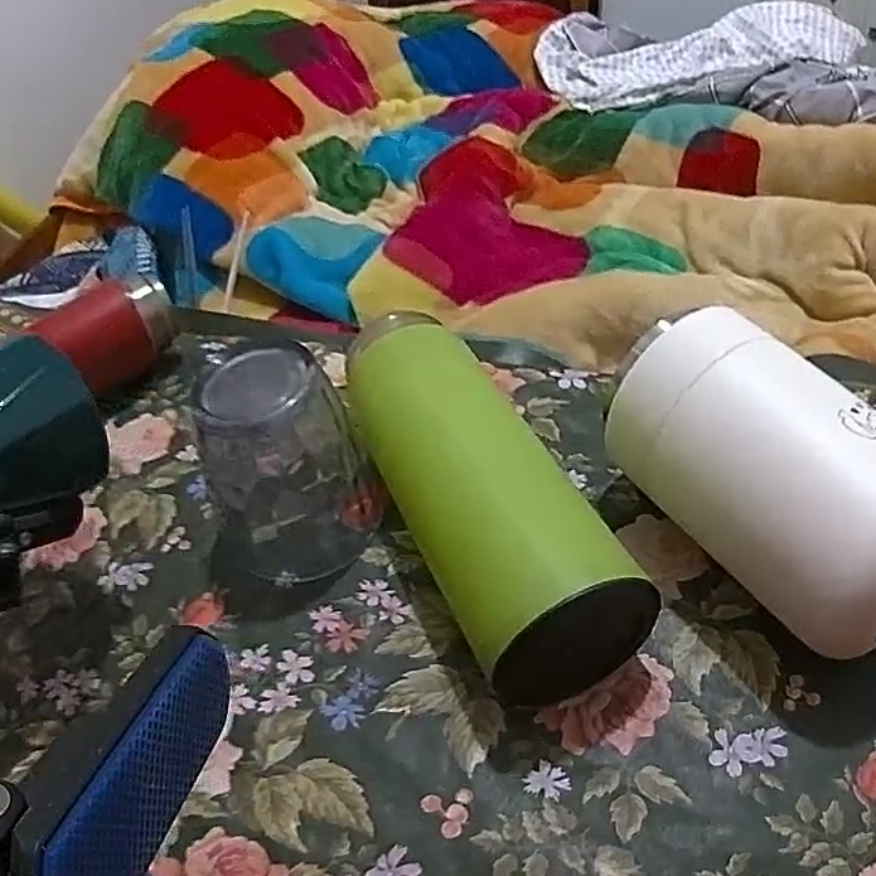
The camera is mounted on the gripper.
Operator: Please compare the patchwork quilt at x=378, y=158 and the green cup and say which is nearer to the camera.
A) the green cup
B) the patchwork quilt
Robot: A) the green cup
Operator: Width of the green cup greater than 3 cm?
A) Yes
B) No
Robot: A) Yes
